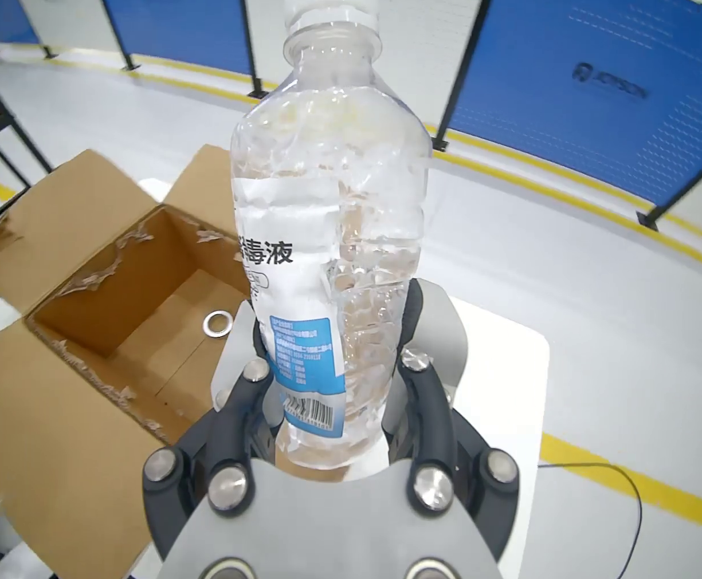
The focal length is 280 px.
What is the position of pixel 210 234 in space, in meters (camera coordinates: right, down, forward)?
(-0.211, -0.077, 0.406)

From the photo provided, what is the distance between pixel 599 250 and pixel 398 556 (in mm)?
2064

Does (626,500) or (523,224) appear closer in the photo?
(626,500)

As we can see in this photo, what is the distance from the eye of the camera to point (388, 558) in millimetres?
50

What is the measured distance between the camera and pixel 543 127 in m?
1.652

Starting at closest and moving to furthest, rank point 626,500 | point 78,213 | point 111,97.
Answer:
point 78,213 → point 626,500 → point 111,97

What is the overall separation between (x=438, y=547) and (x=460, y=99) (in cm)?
218.9

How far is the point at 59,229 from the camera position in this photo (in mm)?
338

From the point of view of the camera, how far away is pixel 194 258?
0.513 metres

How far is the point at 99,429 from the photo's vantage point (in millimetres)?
250

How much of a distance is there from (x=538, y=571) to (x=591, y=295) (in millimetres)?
1164

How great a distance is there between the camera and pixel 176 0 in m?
1.656

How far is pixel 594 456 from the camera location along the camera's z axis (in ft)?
3.075

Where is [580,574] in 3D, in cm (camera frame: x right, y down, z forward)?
(68.3, 84.3, 75.0)

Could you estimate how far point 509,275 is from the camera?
1370mm

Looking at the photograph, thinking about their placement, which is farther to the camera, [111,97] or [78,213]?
[111,97]

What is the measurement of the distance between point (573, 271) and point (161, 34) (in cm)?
316.6
